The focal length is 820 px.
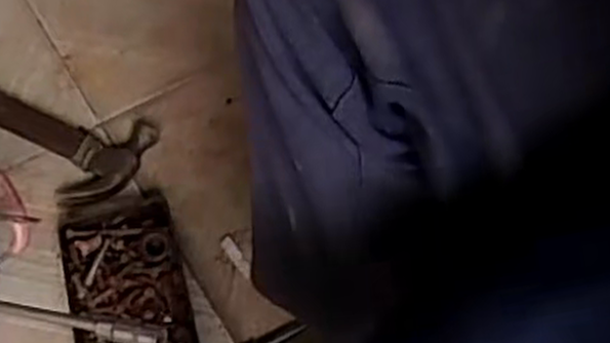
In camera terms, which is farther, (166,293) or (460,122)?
(166,293)

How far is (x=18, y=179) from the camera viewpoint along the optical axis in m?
0.87

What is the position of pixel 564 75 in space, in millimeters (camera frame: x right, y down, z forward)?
(118, -44, 363)

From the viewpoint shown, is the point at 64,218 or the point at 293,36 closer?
the point at 293,36

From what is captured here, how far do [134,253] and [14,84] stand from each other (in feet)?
0.90

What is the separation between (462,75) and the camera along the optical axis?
362mm

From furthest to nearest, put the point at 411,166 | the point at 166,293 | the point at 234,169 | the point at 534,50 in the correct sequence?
the point at 234,169 → the point at 166,293 → the point at 411,166 → the point at 534,50

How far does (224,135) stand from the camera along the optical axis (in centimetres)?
88.7

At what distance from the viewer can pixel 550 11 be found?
0.36 metres

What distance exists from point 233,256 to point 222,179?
0.09 metres

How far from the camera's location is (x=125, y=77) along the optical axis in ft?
3.10

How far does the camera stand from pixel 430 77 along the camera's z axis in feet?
1.19

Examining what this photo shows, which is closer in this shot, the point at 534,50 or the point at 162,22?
the point at 534,50

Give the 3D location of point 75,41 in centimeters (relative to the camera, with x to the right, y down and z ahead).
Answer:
(-27.1, -15.4, 97.2)

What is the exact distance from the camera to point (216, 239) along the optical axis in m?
0.82

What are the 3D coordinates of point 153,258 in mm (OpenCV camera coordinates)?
(-143, 81, 783)

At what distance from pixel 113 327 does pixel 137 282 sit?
185 millimetres

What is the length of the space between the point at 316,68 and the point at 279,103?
0.173 ft

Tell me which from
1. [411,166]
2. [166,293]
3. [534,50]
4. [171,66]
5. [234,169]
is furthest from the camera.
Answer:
[171,66]

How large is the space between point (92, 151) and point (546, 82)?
1.923ft

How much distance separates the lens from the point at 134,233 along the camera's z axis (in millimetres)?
796

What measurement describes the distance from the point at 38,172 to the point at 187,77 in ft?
0.64

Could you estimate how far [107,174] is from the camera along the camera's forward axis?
0.84 metres
